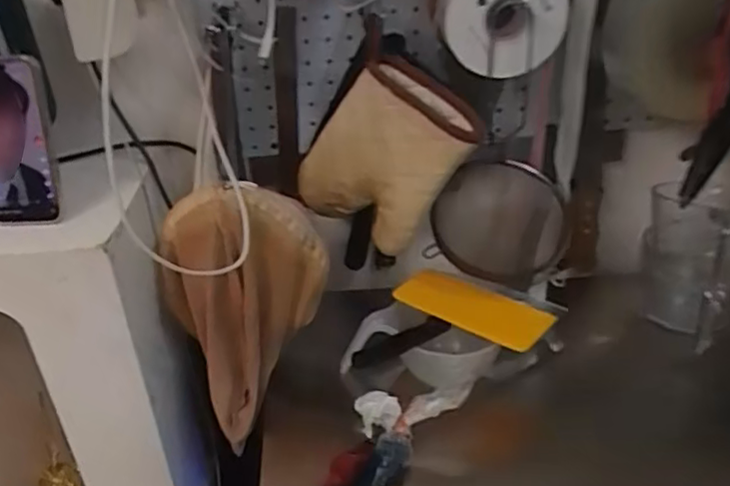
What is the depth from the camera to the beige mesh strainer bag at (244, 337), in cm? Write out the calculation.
Edge pixels: (212, 186), (239, 454)
Actual span across the line of sight: about 30.2 cm
Span in pixels = sqrt((239 - 212)^2 + (454 - 186)^2) = 269 px
Focal length: about 640 px
Depth = focal length * actual span / span in pixels = 640 * 30.2 / 269 = 71.9 cm
